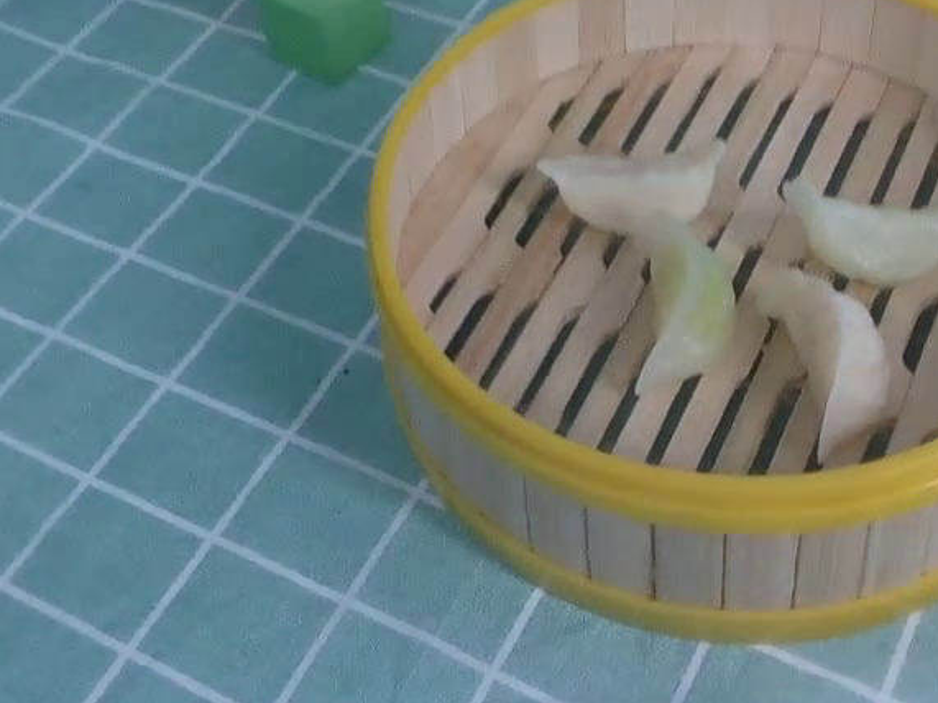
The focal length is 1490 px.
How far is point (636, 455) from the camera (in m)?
0.42
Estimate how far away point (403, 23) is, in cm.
61.2
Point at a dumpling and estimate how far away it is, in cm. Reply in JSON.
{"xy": [616, 189], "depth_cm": 47.0}
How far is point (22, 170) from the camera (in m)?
0.57
